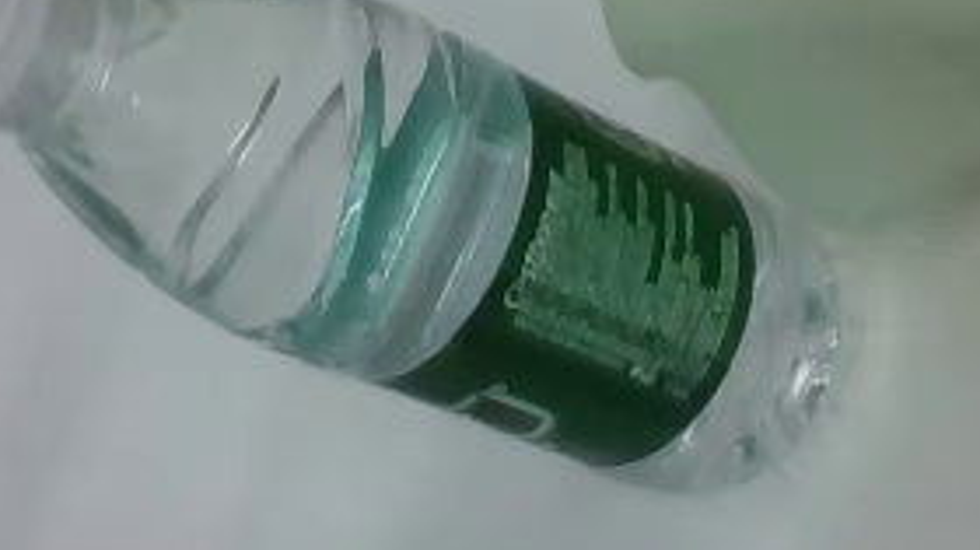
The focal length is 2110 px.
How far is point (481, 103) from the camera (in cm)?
33.8
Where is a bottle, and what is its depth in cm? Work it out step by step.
Location: (302, 159)
Edge pixels: (273, 345), (418, 19)
Span in pixels = √((418 - 273)² + (345 - 19)²) = 357 px
Physical span ≈ 5.7 cm
Depth = focal length · physical span / span in pixels = 2110 · 5.7 / 357 = 33.7 cm
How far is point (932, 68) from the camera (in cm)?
36.3
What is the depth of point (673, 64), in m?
0.369
